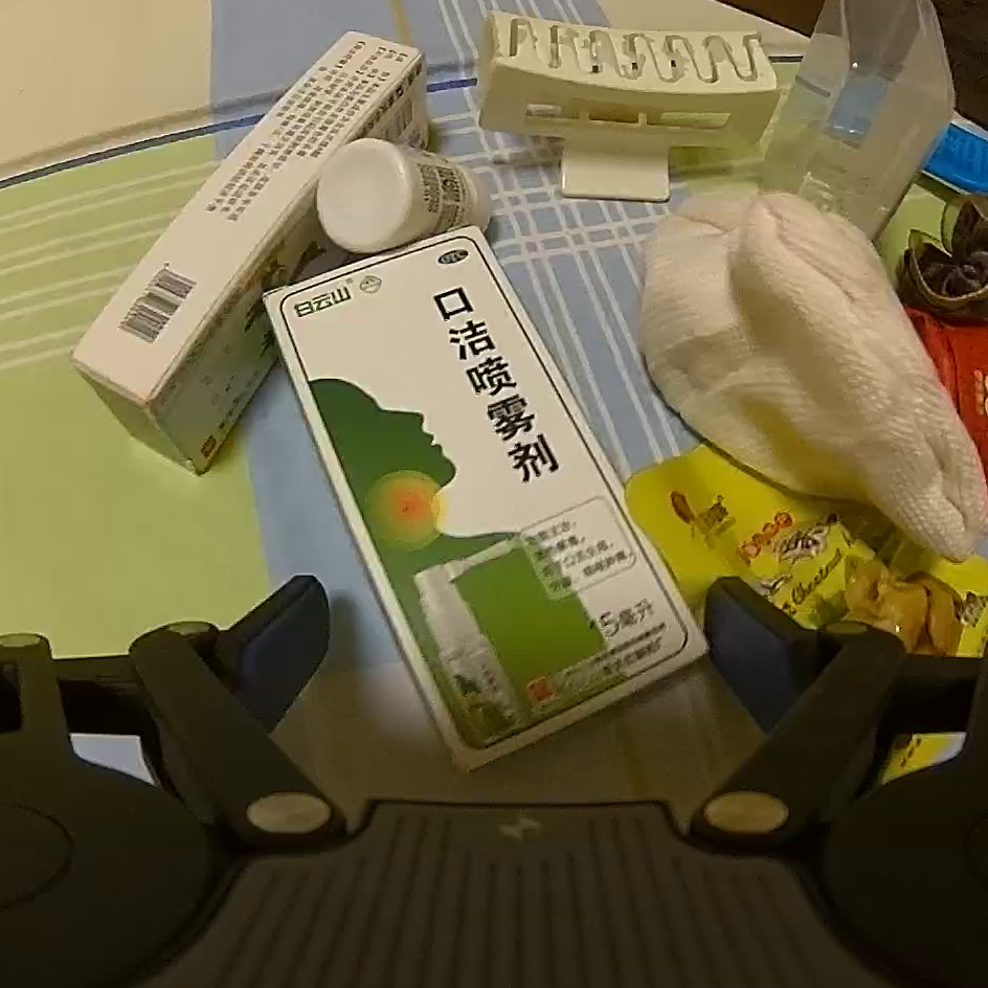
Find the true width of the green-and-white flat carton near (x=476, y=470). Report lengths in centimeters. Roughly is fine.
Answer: 4 centimeters.
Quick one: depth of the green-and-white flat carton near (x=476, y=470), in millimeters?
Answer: 133 millimeters.
